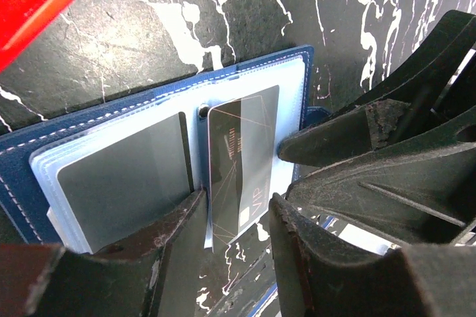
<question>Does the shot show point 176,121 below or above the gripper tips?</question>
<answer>above</answer>
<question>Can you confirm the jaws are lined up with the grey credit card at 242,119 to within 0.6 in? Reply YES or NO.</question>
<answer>NO</answer>
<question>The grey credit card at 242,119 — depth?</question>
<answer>5.6 in</answer>
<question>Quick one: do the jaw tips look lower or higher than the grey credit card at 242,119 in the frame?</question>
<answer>lower</answer>
